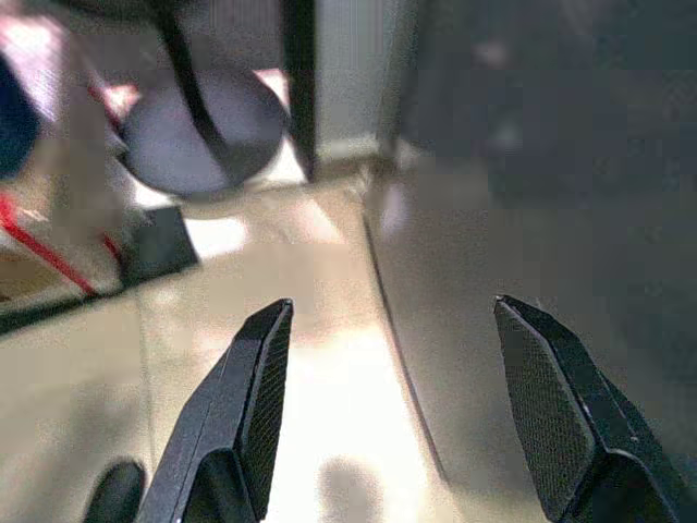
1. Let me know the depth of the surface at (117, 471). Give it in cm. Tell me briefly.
63.3 cm or so.
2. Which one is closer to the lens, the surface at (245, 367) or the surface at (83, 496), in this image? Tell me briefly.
It's the surface at (245, 367).
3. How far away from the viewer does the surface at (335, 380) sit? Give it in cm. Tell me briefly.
It's 73.2 cm away.
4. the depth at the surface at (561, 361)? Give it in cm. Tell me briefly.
Around 8.1 cm.
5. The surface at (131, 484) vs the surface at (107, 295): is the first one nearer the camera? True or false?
True
